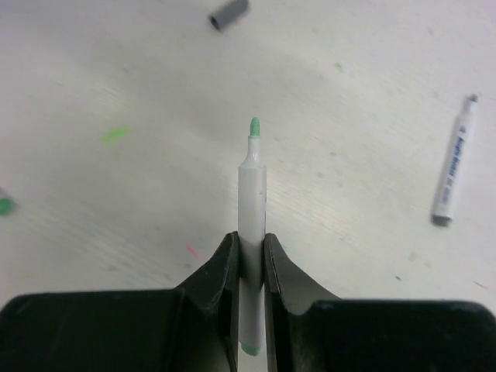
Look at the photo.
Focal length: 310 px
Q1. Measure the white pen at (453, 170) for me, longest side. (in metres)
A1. about 0.116 metres

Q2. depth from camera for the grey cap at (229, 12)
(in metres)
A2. about 0.224 metres

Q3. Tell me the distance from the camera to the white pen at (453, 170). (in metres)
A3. about 0.245 metres

